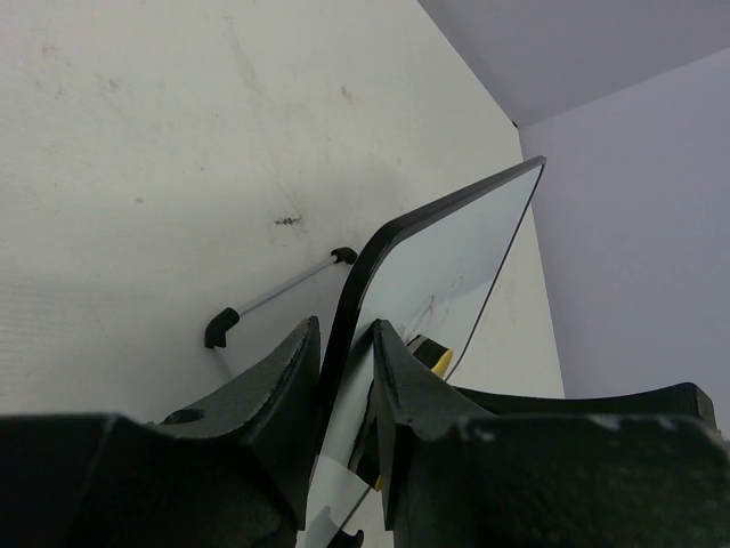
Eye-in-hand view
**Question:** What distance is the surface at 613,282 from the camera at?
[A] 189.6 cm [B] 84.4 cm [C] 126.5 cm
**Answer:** B

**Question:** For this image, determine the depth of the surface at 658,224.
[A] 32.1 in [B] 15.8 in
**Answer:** A

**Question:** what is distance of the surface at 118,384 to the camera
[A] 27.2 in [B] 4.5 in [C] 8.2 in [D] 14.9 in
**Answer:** C

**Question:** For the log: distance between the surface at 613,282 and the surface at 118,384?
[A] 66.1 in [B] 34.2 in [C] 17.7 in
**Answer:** B

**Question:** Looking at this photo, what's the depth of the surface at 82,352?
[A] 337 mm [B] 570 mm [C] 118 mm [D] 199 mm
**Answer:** D

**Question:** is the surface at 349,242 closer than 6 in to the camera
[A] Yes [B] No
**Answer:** B

